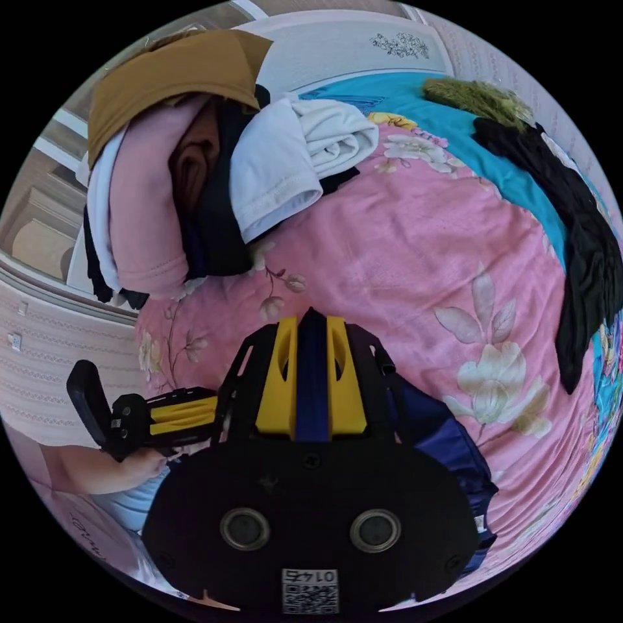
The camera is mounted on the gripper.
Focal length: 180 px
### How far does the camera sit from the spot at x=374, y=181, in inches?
7.7in

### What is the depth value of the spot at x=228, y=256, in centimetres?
19.6cm

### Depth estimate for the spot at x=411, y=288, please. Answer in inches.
6.1in

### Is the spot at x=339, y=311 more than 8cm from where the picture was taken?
yes

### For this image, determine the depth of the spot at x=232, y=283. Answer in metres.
0.243m

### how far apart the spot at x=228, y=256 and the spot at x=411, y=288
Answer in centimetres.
20.2cm

